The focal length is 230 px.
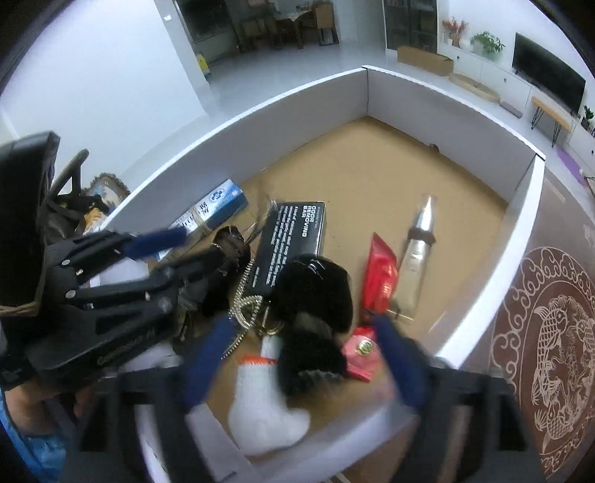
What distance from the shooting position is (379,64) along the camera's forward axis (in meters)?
1.894

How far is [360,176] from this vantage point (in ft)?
0.892

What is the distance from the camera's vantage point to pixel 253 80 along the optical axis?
2.098 meters

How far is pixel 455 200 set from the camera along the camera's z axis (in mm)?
231

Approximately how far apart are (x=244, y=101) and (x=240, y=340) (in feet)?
7.405

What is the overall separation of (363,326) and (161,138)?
2374 mm

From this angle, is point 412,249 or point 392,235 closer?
point 412,249

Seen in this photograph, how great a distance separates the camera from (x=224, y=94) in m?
2.041

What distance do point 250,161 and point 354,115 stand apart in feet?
0.645

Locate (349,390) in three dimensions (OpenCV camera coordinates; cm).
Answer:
(3.9, 11.1, 16.2)

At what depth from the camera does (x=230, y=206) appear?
0.255m

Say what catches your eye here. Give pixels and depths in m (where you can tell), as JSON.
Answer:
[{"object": "white-walled tray", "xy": [298, 93], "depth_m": 0.239}, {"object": "black furry clip", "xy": [316, 297]}]

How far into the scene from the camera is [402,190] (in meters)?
0.251

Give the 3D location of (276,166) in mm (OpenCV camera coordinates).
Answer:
(-35, -123, 301)

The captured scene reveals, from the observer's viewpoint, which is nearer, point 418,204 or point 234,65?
point 418,204

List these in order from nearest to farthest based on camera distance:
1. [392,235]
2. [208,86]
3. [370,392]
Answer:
[370,392]
[392,235]
[208,86]

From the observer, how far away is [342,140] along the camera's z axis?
0.311m

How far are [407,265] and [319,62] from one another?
123.82 inches
